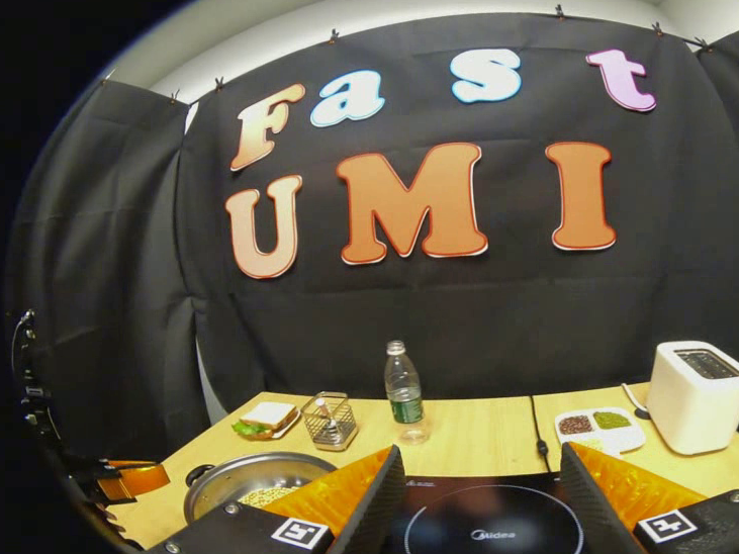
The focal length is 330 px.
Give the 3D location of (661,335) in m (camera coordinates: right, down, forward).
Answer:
(0.712, 0.153, 0.549)

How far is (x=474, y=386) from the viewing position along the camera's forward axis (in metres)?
0.747

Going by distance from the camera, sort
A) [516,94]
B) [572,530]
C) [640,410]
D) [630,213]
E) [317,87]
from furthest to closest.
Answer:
[317,87] > [516,94] > [630,213] > [640,410] > [572,530]

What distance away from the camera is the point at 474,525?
0.834 feet

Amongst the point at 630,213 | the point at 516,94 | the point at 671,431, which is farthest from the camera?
the point at 516,94

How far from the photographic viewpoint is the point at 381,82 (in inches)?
30.46

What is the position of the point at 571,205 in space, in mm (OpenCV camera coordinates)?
(448, -202, 626)

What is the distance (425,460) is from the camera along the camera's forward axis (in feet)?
1.587

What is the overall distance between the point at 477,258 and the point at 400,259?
0.605 ft

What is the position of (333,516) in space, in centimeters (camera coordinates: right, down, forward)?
(-2.1, 8.6, 8.0)

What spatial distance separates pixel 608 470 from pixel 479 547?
0.276m

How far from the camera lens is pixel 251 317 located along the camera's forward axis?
966mm

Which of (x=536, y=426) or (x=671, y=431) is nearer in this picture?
(x=671, y=431)

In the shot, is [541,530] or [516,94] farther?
[516,94]

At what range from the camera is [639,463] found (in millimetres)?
281

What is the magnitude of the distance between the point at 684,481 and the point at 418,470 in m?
0.439

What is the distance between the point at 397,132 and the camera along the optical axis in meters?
0.763

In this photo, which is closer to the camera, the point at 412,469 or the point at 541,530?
the point at 541,530

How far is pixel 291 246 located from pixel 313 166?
0.827 feet

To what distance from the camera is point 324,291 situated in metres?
0.867

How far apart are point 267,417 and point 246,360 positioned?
0.318 meters

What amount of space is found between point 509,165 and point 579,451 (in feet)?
2.387

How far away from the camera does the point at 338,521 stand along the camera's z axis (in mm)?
77
